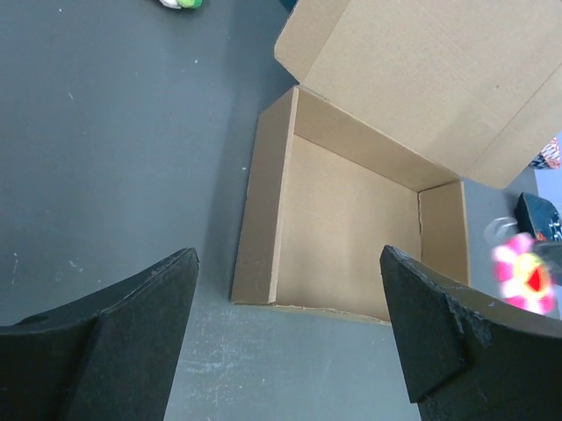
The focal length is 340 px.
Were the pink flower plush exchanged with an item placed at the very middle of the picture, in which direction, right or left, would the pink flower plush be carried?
left
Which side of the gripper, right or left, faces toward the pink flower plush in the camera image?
right
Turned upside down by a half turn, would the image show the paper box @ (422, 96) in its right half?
no
